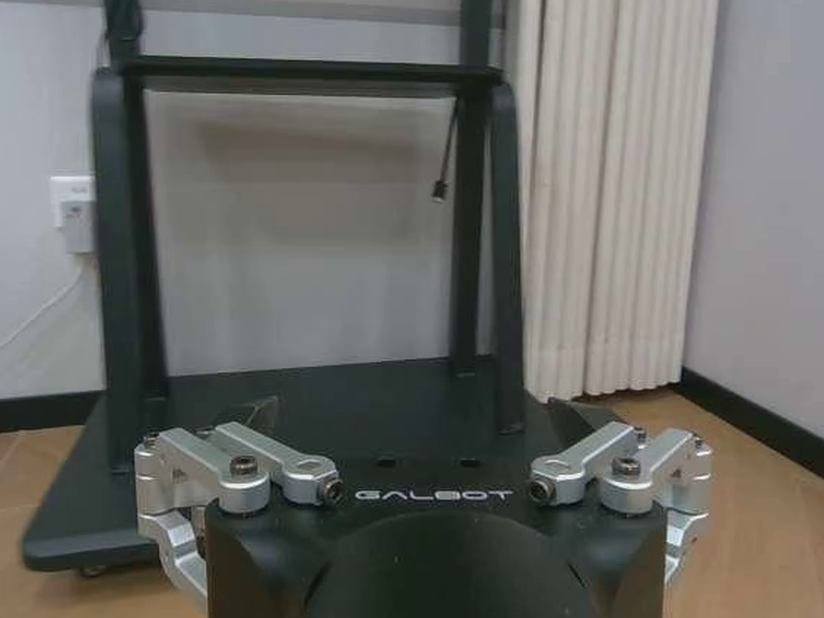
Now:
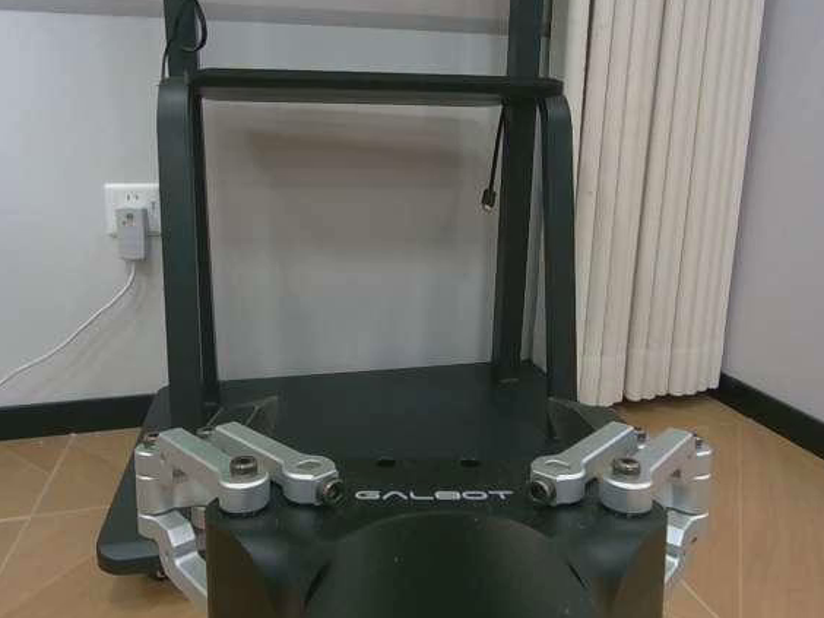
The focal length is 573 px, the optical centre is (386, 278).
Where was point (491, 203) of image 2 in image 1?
[442, 195]
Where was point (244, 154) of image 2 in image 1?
[193, 146]
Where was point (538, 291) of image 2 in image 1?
[495, 285]
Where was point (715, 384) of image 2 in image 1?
[676, 379]
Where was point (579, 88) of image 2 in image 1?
[532, 80]
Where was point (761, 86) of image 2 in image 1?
[718, 79]
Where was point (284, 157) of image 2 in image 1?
[234, 149]
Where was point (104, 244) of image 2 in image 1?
[50, 238]
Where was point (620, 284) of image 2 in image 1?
[576, 278]
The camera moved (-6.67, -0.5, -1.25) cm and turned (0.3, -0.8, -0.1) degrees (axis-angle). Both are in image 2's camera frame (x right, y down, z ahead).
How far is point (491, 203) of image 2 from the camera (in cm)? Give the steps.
Match in image 1: (442, 195)
Lens distortion: small
Without the rotation = (442, 195) rotated by (-0.3, 0.8, 0.1) degrees = (450, 198)
Parallax in x = 450 - 491 = -41 px
Pixels from centre = 450 - 386 = 64 px
Depth = (focal length * move right - pixels from centre * move ahead) / parallax = (573 * (-6.67) - 64 * (-1.25)) / (-41) = (-3821.91 - (-80)) / (-41) = -3741.91 / (-41) = 91.3 cm
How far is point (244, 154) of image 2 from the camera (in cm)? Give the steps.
Match in image 1: (193, 146)
Lens distortion: small
Without the rotation = (193, 146) rotated by (-0.3, 0.8, 0.1) degrees = (202, 149)
Parallax in x = 202 - 244 = -42 px
Pixels from centre = 202 - 386 = -184 px
Depth = (focal length * move right - pixels from centre * move ahead) / parallax = (573 * (-6.67) - (-184) * (-1.25)) / (-42) = (-3821.91 - 230) / (-42) = -4051.91 / (-42) = 96.5 cm
